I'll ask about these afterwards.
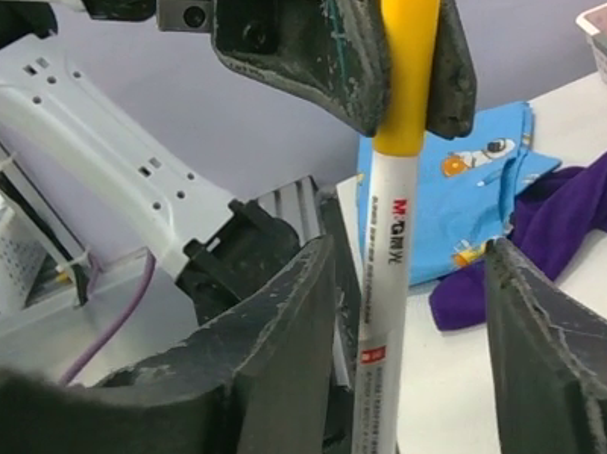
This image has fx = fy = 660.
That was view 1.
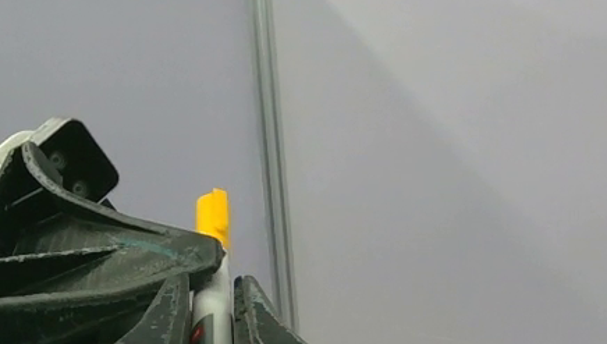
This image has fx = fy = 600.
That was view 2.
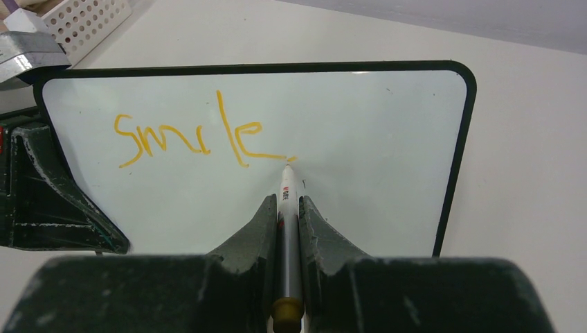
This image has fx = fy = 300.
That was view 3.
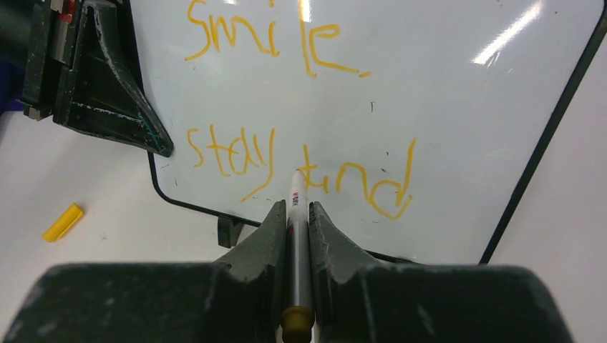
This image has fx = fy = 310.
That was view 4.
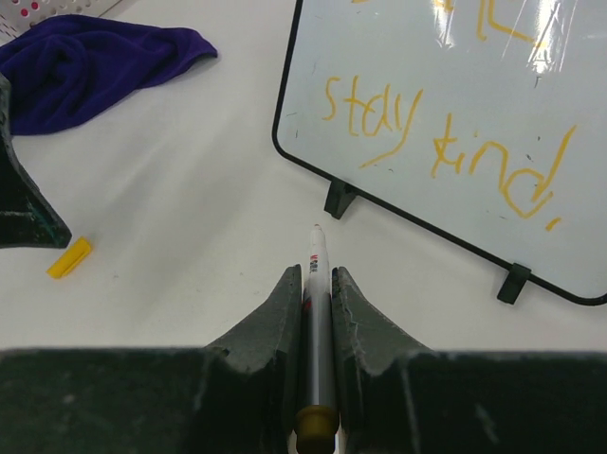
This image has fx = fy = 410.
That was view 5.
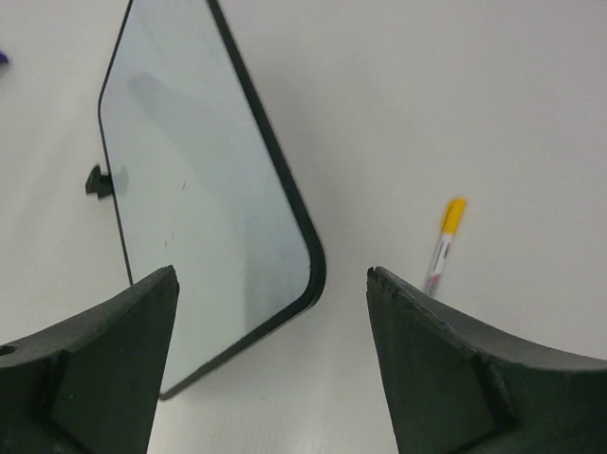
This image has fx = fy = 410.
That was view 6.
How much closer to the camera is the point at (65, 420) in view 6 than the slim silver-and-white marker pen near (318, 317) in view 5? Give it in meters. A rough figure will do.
0.05 m
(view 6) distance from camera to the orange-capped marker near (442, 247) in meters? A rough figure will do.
0.39 m
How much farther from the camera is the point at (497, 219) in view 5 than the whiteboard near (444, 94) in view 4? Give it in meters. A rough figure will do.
0.08 m
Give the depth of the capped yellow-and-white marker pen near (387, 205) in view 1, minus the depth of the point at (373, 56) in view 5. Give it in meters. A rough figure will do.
-0.17 m
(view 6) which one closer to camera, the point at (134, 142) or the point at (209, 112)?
The point at (209, 112)
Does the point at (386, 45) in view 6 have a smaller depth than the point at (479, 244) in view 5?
No
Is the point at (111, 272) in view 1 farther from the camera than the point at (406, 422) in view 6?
Yes
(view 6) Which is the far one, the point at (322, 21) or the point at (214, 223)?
The point at (322, 21)
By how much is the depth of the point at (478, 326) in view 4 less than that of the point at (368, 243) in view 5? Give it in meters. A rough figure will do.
0.32 m
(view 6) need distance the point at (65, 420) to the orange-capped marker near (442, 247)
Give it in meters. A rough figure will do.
0.36 m
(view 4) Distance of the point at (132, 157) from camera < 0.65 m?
Yes
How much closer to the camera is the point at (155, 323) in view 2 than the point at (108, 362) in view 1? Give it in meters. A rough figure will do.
0.60 m
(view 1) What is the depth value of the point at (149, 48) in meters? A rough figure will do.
0.74 m
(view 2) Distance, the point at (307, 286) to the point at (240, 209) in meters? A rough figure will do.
0.18 m
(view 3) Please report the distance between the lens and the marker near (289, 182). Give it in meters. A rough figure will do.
0.18 m
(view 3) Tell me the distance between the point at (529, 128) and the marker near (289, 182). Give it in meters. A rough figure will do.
0.38 m
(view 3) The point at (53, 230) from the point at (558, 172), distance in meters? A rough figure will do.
0.53 m
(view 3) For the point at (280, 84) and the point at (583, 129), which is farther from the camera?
The point at (583, 129)
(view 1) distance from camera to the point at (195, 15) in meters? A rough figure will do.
0.19 m
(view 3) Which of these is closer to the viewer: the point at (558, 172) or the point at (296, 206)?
The point at (296, 206)
